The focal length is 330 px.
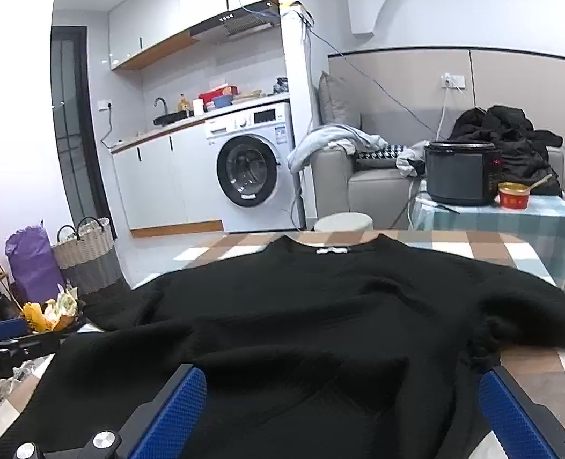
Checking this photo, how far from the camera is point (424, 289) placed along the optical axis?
0.35 meters

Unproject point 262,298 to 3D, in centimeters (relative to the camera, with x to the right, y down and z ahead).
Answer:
(-2.6, 8.9, 41.8)

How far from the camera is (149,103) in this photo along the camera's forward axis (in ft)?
10.19

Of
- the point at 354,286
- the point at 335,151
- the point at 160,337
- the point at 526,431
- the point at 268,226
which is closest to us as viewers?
the point at 526,431

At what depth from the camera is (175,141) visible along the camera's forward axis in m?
2.49

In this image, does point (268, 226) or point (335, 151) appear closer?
point (335, 151)

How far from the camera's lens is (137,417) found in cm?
7.6

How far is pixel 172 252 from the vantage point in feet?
7.70

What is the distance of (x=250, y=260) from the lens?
55.1 cm

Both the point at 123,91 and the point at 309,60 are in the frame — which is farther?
the point at 123,91

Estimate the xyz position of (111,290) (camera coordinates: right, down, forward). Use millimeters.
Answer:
(-906, 283, 1537)

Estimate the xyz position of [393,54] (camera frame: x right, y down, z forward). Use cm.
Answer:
(78.5, -139.9, 219.9)

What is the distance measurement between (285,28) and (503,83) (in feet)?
5.41

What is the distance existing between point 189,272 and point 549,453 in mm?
559

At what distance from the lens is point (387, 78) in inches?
88.52

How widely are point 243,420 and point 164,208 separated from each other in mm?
2739

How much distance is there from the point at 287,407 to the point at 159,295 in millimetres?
282

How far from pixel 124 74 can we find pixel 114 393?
3.44m

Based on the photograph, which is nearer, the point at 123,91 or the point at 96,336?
the point at 96,336

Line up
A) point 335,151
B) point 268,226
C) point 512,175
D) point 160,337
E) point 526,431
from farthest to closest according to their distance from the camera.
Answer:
1. point 268,226
2. point 335,151
3. point 512,175
4. point 160,337
5. point 526,431

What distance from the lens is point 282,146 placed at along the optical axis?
6.816ft

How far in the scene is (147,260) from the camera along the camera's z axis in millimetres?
2301

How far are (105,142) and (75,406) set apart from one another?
9.985 ft
